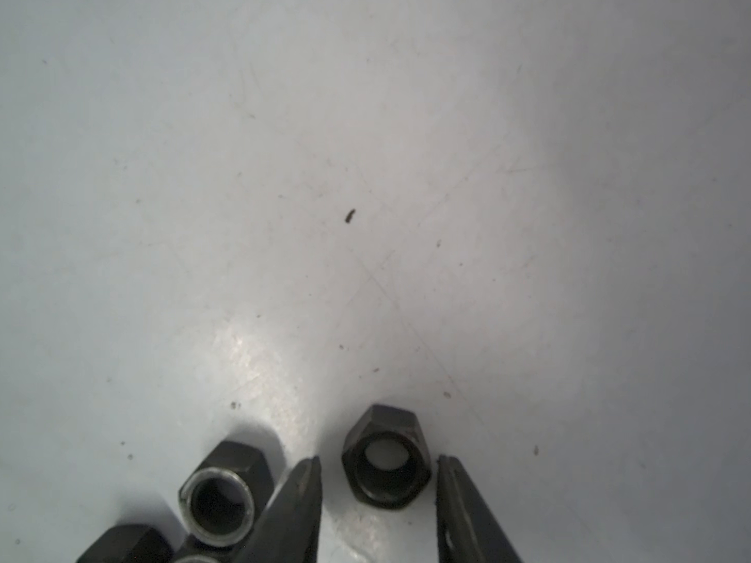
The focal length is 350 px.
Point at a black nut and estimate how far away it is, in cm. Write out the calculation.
Position in the image: (388, 474)
Opposite edges: (345, 470), (425, 443)
Size in the image = sqrt((425 - 345)**2 + (470 - 443)**2) = 84 px
Real size ~ 2.1 cm
Distance = focal length * real size / size in the image = 350 * 2.1 / 84 = 8.8 cm
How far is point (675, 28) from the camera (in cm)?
8.3
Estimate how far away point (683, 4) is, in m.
0.083
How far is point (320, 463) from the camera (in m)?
0.096
